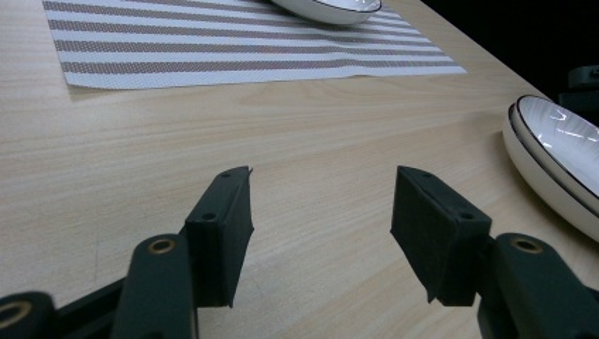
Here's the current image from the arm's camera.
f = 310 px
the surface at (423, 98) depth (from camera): 31 centimeters.
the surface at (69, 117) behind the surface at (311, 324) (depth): 2 centimeters.
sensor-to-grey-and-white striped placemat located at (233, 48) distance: 24 centimeters.
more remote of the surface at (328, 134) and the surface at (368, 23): The surface at (368, 23).
